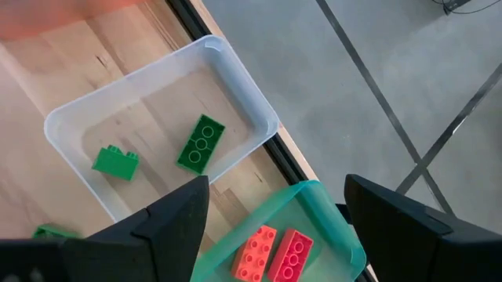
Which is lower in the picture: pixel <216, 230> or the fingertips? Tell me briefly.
In the picture, pixel <216, 230> appears lower than the fingertips.
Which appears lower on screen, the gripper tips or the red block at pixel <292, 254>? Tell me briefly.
In the picture, the red block at pixel <292, 254> appears lower than the gripper tips.
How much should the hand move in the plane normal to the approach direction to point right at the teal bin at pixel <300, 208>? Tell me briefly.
Move 5.2 cm right and 15.3 cm down.
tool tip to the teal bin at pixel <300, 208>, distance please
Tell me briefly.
Distance is 25.5 cm.
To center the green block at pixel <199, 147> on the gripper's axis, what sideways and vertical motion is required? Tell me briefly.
Go 7.4 cm left and 5.2 cm down.
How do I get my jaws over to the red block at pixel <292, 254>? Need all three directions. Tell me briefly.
Estimate: 3.4 cm right, 18.3 cm down and 14.5 cm forward.
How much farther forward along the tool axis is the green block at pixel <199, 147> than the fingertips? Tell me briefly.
Roughly 17.1 cm ahead of the tips.
